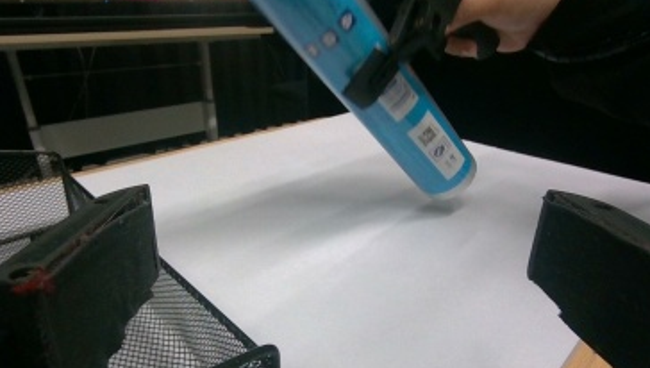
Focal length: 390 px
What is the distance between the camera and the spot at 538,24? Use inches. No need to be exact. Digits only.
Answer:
12
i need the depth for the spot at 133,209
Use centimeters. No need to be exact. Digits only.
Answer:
8
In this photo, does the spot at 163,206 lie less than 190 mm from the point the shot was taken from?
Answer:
Nope.
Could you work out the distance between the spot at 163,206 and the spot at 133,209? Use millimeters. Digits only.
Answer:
355
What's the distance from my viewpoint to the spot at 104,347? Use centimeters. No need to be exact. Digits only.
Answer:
7
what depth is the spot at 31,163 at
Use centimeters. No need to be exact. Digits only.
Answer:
32
